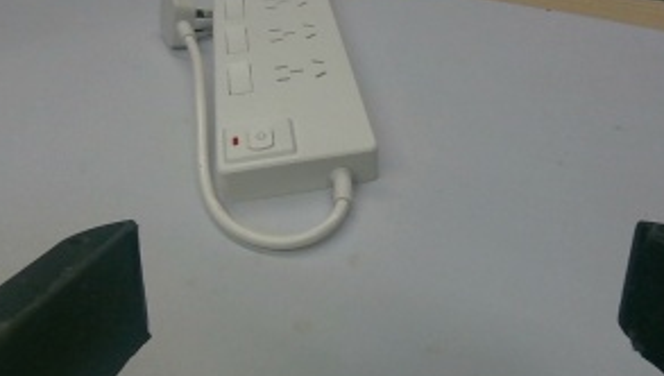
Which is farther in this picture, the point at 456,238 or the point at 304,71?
the point at 304,71

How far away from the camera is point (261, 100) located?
0.955ft

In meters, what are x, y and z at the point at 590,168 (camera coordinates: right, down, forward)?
(0.146, -0.011, 0.277)

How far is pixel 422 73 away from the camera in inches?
13.44

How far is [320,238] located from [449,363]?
84 millimetres

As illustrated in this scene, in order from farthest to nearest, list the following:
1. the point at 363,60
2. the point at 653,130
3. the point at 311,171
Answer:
the point at 363,60 → the point at 653,130 → the point at 311,171

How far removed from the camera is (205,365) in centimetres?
21.1

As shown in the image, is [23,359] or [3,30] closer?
[23,359]

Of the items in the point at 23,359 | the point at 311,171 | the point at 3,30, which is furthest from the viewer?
the point at 3,30

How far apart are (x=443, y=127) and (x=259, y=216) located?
4.94 inches

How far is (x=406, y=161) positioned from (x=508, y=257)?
0.264 feet

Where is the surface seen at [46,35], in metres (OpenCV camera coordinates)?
(-0.229, -0.123, 0.398)

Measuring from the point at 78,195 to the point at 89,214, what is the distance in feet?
0.06

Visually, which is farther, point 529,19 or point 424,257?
point 529,19

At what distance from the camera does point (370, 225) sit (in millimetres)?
257

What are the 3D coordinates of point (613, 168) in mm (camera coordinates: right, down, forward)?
(159, -11, 277)

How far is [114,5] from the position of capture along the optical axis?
0.42 metres

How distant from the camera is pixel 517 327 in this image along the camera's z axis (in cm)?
21.6

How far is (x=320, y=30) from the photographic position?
1.112 ft

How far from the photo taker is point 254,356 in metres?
0.21

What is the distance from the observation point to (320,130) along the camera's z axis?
0.891 feet

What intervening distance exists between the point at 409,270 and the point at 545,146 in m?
0.12

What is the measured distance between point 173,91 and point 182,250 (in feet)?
0.45
